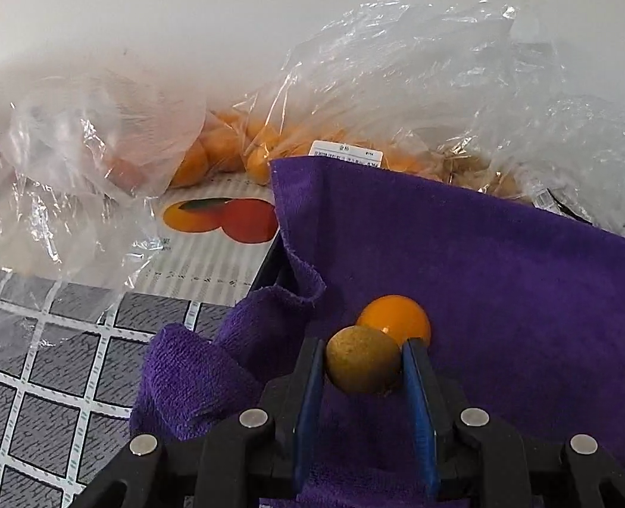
The distance of the orange seen at (397, 314) from the brown-green kiwi seen at (361, 357) is about 5.0 centimetres.
The distance of the purple towel seen at (516, 281) from point (294, 183) is about 16.0 centimetres.
The distance of point (280, 257) from point (521, 267) is about 17.3 centimetres.
